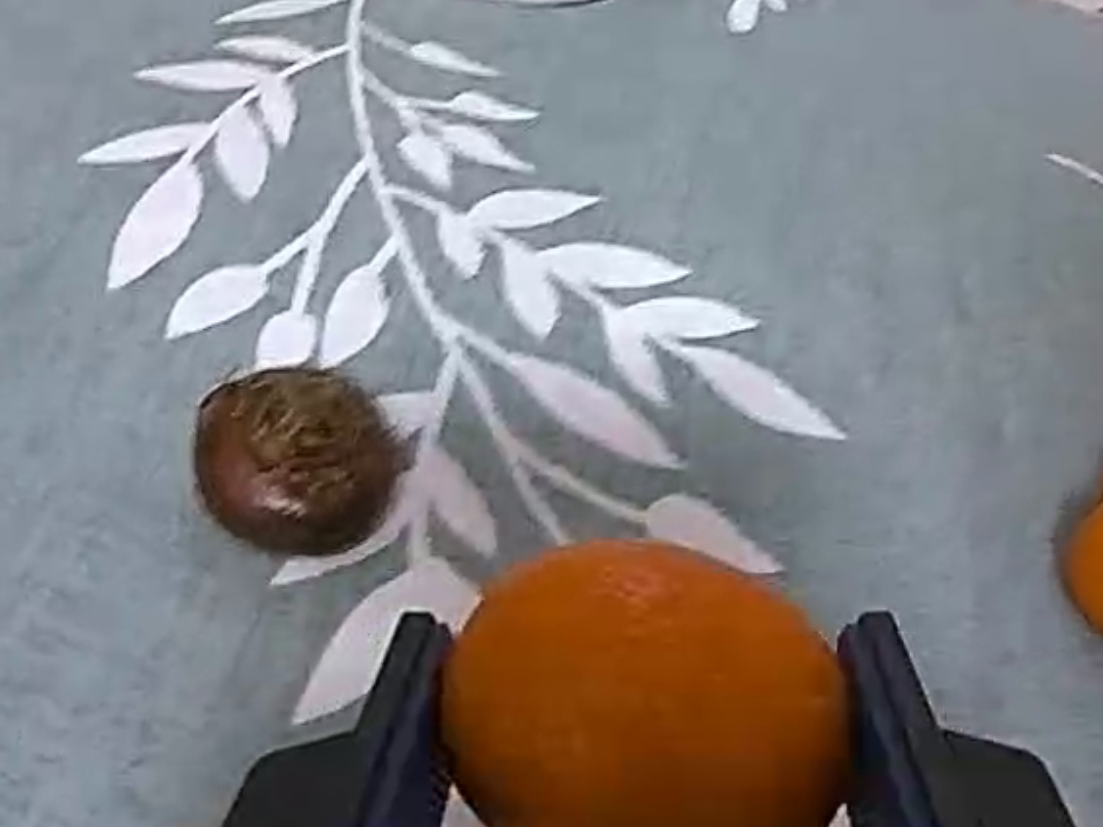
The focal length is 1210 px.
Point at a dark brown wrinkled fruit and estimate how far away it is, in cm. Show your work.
Position in the image: (296, 456)
Edge pixels: (194, 460), (403, 460)
Size in the image = 403 - 194 = 209 px
True size: about 4.1 cm
Distance = focal length * true size / size in the image = 1210 * 4.1 / 209 = 23.7 cm
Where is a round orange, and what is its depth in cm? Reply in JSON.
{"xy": [644, 712], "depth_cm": 9.5}
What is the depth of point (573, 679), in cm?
9.7
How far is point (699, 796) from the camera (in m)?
0.094
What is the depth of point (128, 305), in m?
0.260
